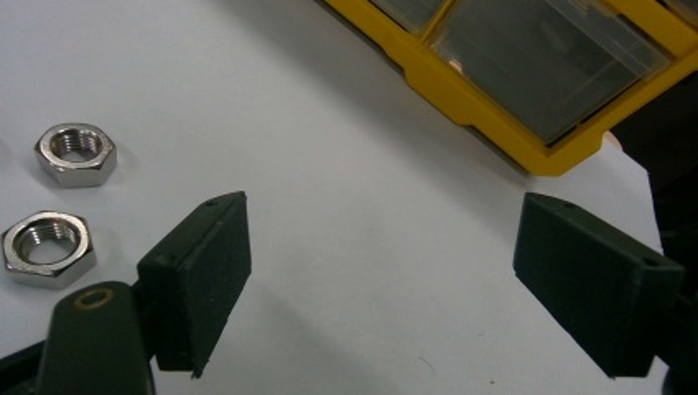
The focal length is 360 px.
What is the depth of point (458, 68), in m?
0.250
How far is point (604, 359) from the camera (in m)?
0.072
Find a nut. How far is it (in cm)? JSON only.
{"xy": [50, 226], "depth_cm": 11.2}
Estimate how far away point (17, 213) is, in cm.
11.7
